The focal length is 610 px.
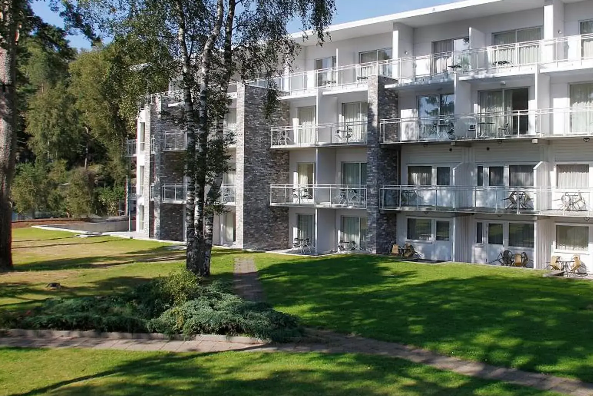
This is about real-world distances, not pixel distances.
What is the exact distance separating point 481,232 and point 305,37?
11.0 meters

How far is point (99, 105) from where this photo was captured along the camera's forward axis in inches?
2033

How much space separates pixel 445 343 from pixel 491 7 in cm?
1680

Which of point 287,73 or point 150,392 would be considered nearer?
point 150,392

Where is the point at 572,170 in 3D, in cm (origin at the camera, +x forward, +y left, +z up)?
(2203, -1041, 103)

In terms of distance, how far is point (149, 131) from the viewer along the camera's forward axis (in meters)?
37.7

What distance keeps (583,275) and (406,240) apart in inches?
326

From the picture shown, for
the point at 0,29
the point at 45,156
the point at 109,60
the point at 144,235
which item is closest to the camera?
the point at 0,29

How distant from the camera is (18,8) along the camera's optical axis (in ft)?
44.3

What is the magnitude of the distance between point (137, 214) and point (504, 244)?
80.8ft

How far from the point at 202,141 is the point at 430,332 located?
9.14 meters

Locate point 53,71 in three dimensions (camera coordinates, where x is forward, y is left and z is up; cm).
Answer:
(5837, 2240, 1184)

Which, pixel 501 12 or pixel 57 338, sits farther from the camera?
pixel 501 12

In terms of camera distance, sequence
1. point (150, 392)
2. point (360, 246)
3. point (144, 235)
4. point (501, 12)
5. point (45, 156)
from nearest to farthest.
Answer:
point (150, 392), point (501, 12), point (360, 246), point (144, 235), point (45, 156)

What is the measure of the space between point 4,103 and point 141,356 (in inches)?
579

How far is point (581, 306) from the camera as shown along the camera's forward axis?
46.0 ft

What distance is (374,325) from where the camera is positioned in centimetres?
1270

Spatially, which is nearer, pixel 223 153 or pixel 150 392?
pixel 150 392

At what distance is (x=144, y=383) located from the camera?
29.7ft

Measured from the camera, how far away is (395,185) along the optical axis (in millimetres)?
26919

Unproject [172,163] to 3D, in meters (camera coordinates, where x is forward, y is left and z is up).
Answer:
(35.92, 7.11, 2.03)

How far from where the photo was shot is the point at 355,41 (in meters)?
29.4

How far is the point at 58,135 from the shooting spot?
175ft
